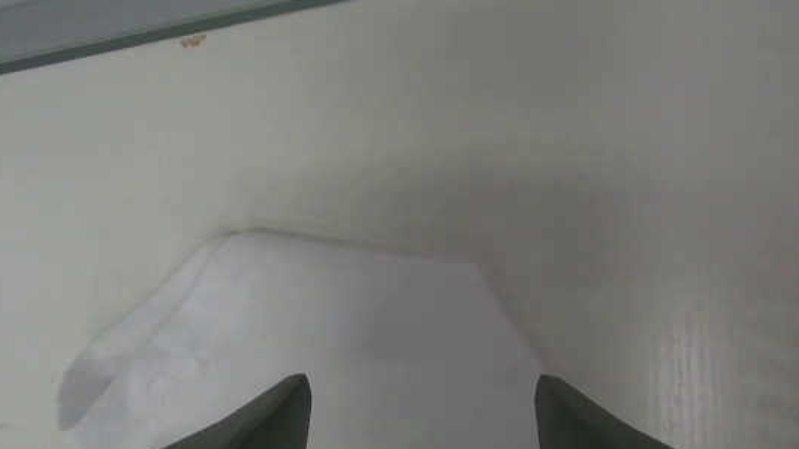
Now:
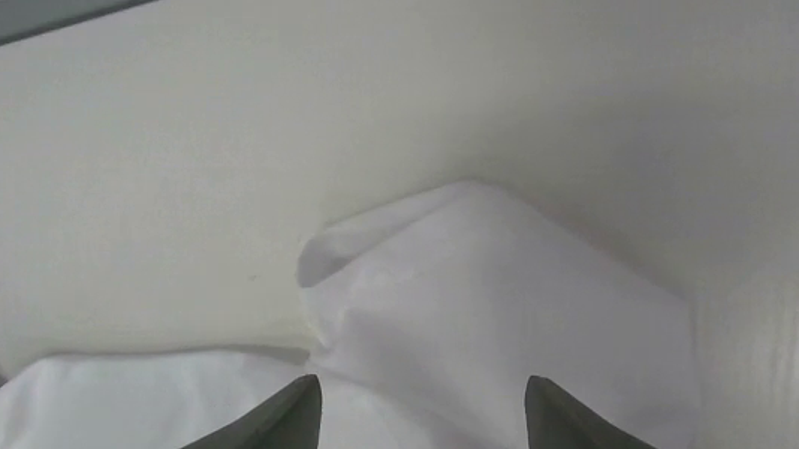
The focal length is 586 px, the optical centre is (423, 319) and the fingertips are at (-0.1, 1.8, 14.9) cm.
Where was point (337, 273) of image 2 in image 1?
[101, 396]
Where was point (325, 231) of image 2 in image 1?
[86, 357]
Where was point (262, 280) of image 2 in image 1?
[14, 430]
